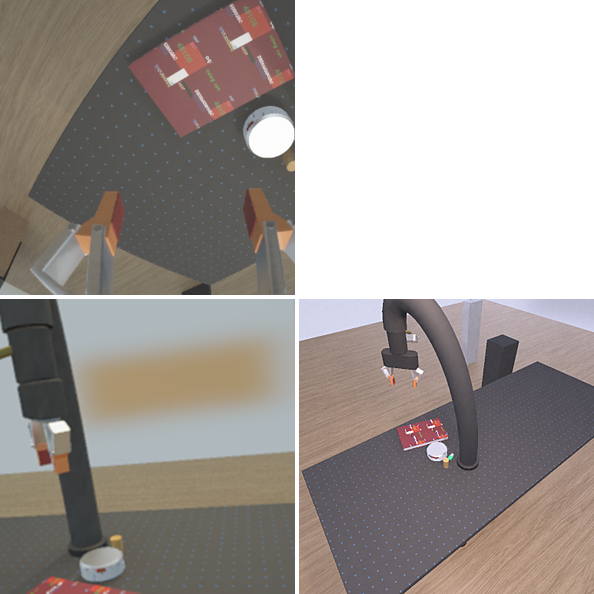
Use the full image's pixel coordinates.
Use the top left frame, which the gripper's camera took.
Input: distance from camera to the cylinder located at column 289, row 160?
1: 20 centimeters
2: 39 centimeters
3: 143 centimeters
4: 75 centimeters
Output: 2
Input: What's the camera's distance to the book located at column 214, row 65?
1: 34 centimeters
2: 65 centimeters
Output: 1
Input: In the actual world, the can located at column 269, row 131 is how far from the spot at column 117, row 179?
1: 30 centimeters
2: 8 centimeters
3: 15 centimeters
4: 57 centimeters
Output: 1
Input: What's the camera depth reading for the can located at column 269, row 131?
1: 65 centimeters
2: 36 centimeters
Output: 2
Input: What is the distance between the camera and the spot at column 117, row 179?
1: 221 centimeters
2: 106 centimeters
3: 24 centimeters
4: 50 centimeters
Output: 4
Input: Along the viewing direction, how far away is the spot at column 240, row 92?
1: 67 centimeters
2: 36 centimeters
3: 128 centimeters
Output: 2
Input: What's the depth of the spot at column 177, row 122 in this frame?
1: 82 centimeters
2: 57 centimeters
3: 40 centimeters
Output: 3
